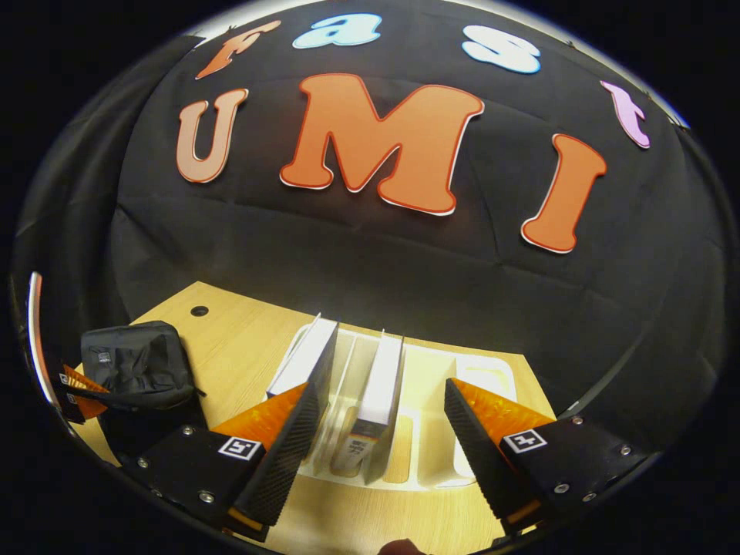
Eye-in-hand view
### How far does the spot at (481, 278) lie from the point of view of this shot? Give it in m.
0.523 meters

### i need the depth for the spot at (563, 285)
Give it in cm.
48.7 centimeters

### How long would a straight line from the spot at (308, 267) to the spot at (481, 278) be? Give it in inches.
16.2 inches

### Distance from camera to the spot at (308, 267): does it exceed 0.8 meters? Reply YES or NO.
NO

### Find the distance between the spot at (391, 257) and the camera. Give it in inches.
21.1 inches

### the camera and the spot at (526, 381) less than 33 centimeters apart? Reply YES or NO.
NO

